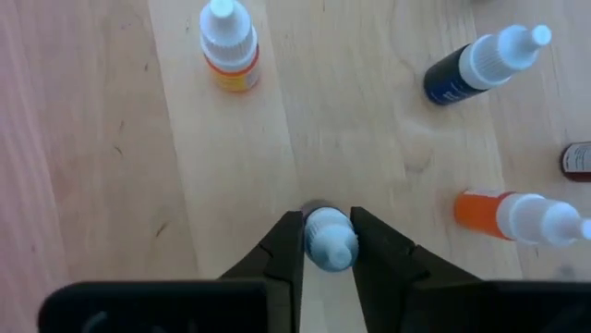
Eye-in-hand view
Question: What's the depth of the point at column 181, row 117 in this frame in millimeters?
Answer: 124 mm

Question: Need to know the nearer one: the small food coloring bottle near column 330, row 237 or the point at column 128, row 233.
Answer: the small food coloring bottle near column 330, row 237

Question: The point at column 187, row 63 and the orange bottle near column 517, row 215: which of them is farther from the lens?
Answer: the point at column 187, row 63

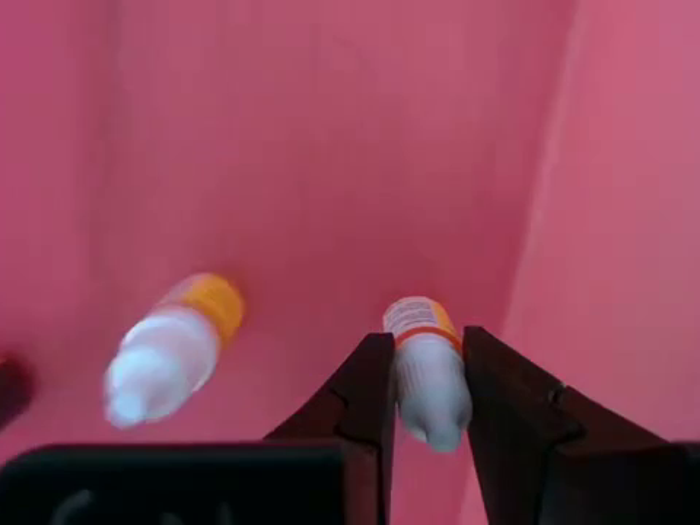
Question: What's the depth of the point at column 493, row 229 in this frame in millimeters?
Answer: 129 mm

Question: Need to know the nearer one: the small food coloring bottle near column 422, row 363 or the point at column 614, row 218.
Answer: the small food coloring bottle near column 422, row 363

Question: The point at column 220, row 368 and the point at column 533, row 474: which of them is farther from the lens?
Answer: the point at column 220, row 368

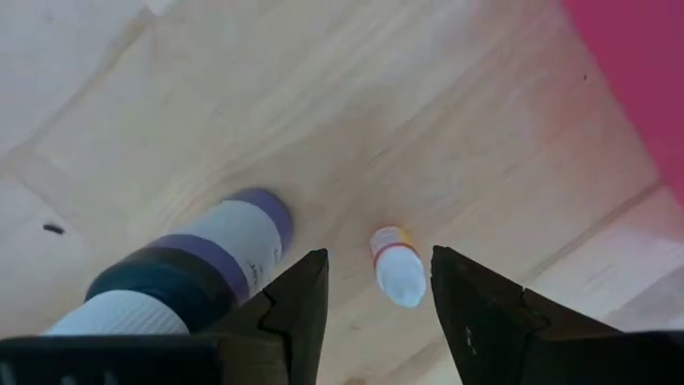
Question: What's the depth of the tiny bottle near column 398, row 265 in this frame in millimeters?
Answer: 121 mm

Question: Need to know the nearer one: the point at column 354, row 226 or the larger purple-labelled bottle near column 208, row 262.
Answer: the larger purple-labelled bottle near column 208, row 262

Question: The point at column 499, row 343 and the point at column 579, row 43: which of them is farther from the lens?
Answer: the point at column 579, row 43

